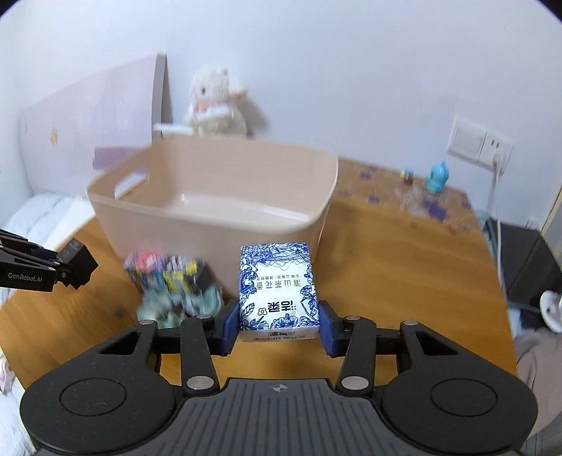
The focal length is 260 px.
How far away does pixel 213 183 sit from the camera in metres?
0.427

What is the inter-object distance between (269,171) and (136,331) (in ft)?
1.112

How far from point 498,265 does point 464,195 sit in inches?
8.34

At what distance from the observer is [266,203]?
1.376 ft

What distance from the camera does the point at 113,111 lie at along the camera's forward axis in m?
0.669

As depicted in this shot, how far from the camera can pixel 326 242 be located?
0.376m

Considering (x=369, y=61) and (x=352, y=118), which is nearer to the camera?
(x=369, y=61)

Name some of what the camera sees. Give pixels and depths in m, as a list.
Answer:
- small blue figurine (436, 177): 0.493 m
- blue-and-white tissue pack (278, 288): 0.141 m
- wall socket (478, 144): 0.454 m
- basket (218, 225): 0.208 m

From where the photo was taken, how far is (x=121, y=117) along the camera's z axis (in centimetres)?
67.0

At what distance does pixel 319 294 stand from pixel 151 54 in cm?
84.0

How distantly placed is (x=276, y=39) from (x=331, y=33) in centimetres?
13.2

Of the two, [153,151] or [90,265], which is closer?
[90,265]

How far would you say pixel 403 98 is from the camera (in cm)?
47.6

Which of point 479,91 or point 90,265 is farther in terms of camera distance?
point 479,91

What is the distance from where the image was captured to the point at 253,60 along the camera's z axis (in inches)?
21.09

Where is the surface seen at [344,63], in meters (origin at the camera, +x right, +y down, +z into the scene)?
(0.149, -0.415, 0.475)

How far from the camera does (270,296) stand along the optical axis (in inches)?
5.43

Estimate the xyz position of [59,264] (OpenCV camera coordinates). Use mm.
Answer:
(-220, 17, 196)
